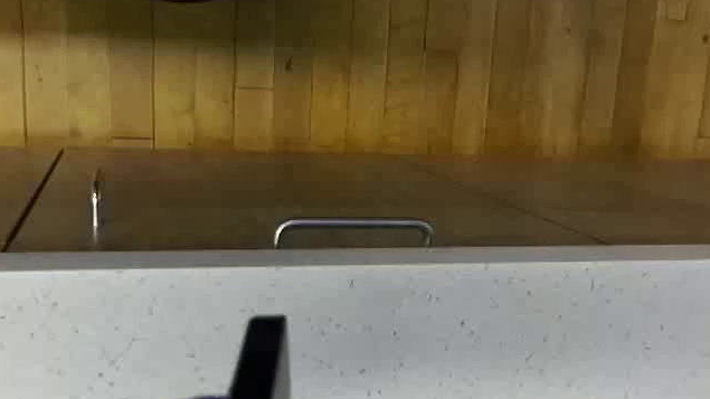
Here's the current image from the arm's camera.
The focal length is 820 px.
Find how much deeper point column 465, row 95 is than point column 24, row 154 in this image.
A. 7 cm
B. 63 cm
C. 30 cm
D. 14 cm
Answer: C
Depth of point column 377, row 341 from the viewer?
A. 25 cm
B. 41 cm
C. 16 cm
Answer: B
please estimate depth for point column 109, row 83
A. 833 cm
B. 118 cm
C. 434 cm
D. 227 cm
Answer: B
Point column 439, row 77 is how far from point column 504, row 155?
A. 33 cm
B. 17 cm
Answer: B
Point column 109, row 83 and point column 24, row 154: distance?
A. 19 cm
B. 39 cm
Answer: A
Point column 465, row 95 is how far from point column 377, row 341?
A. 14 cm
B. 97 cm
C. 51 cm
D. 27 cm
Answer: B
